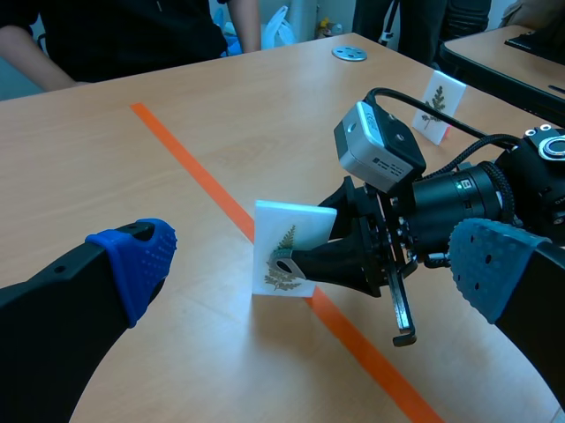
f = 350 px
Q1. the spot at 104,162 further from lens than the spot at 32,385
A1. yes

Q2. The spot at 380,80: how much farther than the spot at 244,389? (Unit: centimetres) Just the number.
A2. 40.8

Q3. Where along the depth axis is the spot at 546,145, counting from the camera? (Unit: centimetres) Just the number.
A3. 20.8

